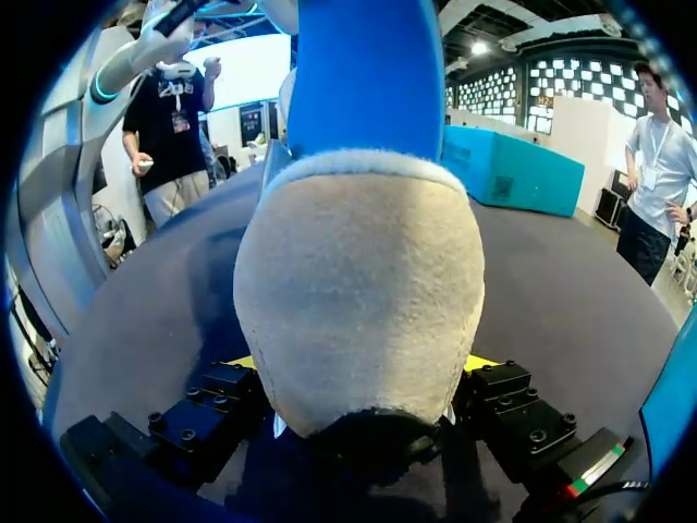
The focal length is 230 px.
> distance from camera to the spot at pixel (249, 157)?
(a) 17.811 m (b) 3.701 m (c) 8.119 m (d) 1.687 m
b
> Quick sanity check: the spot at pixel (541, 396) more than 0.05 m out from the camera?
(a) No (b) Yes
b
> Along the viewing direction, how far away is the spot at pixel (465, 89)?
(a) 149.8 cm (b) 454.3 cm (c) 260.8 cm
b
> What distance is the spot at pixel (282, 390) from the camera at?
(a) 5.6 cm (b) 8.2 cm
a
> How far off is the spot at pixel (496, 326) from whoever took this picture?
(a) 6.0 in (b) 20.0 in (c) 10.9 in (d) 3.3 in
a
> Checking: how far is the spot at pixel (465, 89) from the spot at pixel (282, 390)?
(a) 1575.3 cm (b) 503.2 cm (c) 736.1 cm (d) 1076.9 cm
c
